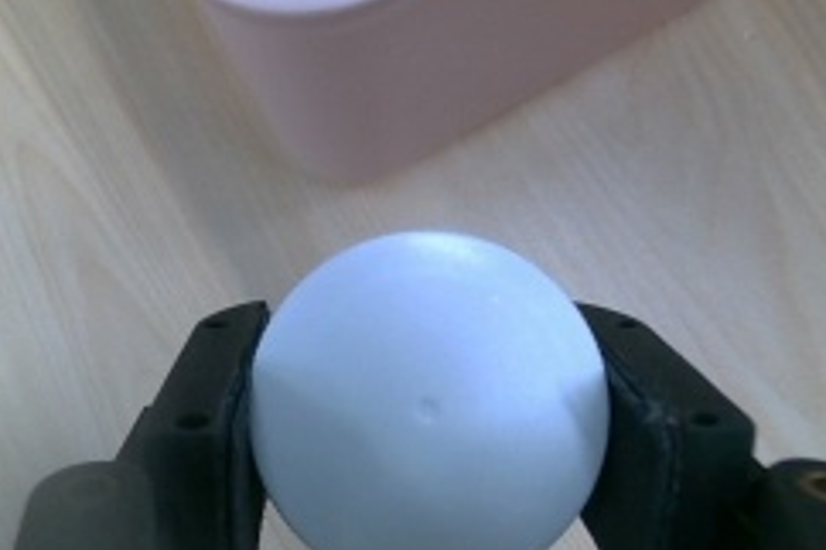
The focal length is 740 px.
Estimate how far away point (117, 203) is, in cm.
23.1
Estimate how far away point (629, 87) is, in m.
0.221
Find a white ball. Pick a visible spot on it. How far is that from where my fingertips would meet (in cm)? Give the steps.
Where the fingertips would meet: pixel (405, 360), depth ≈ 11.2 cm
White ball: pixel (431, 394), depth ≈ 8.2 cm
Forward = object depth - fingertip depth = 8.2 - 11.2 = -3.0 cm
Right of the fingertips ≈ 0.1 cm
Down from the fingertips ≈ 0.2 cm
Straight-line distance = √(forward² + right² + down²) = √((-3.0)² + 0.1² + 0.2²) = 3.0 cm
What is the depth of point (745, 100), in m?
0.218
